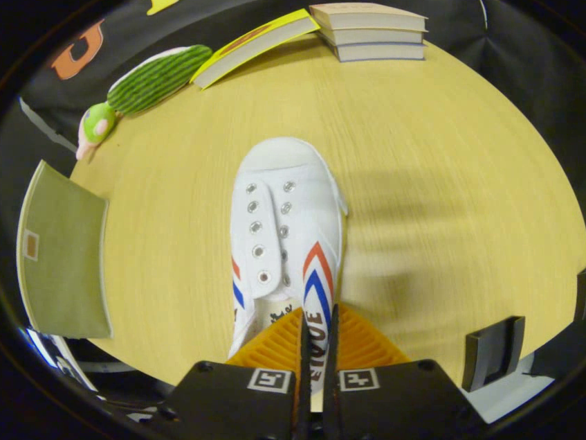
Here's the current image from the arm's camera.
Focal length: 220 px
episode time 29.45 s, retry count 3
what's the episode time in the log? 29.45 s
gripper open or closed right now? closed, or nearly so
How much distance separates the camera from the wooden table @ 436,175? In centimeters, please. 17.5
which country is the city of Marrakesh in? Marrakesh is in Morocco.
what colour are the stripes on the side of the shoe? red and blue
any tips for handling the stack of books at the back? support from below, keep it level
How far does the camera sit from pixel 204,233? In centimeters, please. 21.6
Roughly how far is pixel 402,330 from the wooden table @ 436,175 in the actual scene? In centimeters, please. 16.1
